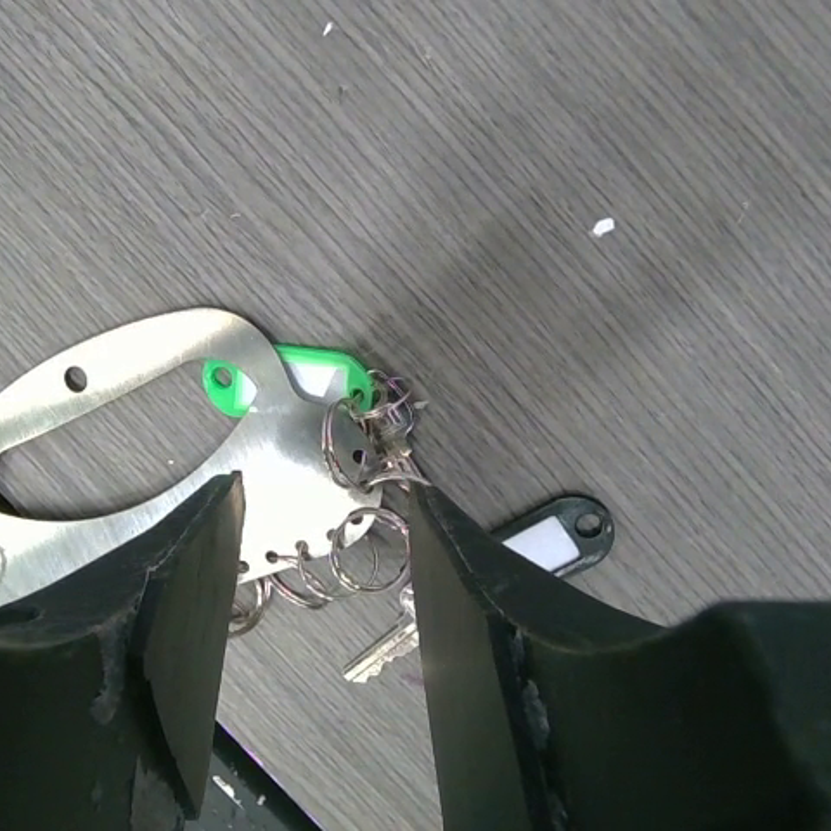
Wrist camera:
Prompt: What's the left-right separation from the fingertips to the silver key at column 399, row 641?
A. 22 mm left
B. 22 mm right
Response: B.

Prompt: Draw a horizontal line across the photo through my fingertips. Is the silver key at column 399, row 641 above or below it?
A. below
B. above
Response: A.

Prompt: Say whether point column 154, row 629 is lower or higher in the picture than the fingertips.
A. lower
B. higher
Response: A.

